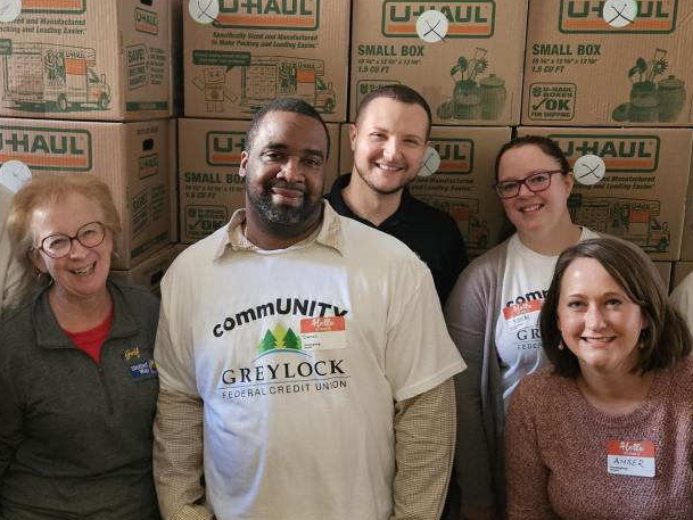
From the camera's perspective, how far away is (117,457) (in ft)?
4.54

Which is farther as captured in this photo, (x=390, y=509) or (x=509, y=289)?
(x=509, y=289)

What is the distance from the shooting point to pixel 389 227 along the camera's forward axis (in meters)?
1.70

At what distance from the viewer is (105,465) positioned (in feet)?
4.52

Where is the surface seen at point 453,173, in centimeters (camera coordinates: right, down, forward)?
(31, -25, 192)

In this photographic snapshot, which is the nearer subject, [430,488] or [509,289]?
[430,488]

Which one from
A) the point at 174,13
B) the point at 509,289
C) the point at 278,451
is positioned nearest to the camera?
the point at 278,451

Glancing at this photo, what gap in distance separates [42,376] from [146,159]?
73cm

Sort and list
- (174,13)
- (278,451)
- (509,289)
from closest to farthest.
(278,451), (509,289), (174,13)

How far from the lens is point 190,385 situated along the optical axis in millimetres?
1388

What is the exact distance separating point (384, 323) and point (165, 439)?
1.72 feet

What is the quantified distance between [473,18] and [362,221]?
2.20ft

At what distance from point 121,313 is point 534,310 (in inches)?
37.1

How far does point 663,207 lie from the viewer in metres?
1.91

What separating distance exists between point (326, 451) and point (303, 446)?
4 centimetres

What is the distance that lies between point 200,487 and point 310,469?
1.00 feet

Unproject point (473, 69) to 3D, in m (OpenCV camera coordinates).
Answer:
(0.36, -0.53, 1.87)

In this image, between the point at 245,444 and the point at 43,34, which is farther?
the point at 43,34

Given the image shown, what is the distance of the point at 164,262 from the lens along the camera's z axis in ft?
6.58

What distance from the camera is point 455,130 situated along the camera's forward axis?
74.7 inches

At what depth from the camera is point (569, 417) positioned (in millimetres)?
1360

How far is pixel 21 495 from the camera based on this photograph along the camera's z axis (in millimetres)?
1386

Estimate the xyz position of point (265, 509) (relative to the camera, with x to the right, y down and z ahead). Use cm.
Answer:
(-16, 48, 130)
